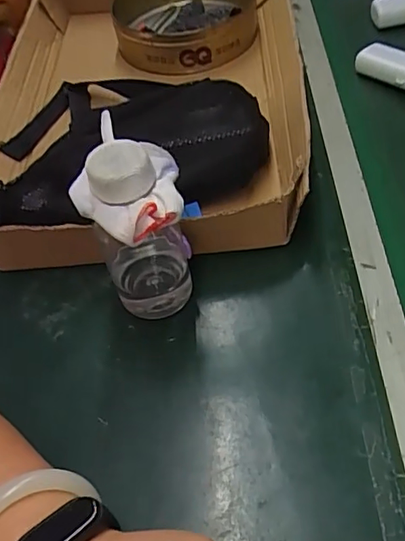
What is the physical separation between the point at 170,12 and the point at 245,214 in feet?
1.494

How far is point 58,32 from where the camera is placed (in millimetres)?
737

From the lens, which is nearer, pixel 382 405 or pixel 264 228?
pixel 382 405

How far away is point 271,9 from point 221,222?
419 millimetres

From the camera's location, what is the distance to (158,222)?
1.145 feet

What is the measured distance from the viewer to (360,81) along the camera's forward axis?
68.2cm

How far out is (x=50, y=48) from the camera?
0.750 metres

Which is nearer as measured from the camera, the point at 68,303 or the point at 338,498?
the point at 338,498

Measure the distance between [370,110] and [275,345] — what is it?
1.260 feet

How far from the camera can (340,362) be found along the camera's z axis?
0.390 meters

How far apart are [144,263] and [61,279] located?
8.8cm

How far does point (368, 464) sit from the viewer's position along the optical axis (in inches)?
13.23

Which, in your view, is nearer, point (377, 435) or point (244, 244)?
point (377, 435)

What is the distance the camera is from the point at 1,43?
125.3cm

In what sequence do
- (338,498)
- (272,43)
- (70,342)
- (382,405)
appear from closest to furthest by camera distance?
(338,498)
(382,405)
(70,342)
(272,43)

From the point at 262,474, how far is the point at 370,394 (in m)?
0.101

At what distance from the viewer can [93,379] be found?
0.400 m

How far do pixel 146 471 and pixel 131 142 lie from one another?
229mm

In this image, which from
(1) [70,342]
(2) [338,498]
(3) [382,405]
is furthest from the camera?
(1) [70,342]

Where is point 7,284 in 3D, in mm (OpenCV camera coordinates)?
(-180, 14, 479)

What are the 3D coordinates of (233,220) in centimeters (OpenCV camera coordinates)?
(2.7, -4.2, 43.8)

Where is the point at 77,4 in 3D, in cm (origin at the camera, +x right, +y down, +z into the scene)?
(-16.8, -35.6, 73.6)

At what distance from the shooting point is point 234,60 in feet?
2.226
